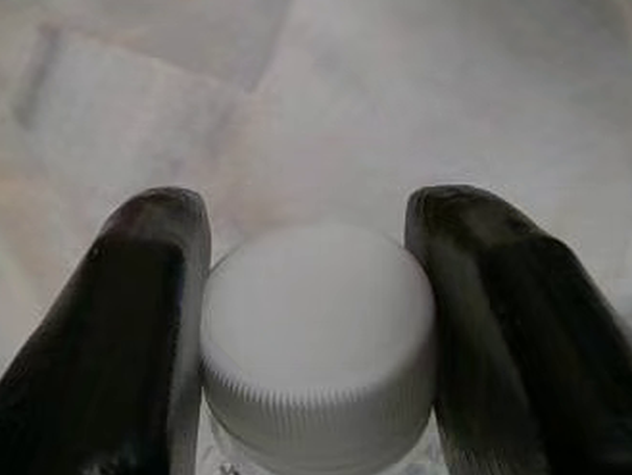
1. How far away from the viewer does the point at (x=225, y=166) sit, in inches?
26.0 inches.
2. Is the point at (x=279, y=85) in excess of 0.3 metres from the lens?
Yes.
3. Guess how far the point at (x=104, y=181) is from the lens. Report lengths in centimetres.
66.5 centimetres.
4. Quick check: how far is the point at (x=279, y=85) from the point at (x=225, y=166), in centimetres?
8.4 centimetres.
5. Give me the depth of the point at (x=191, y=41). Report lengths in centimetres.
66.7 centimetres.
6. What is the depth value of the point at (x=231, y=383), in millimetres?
83 millimetres.
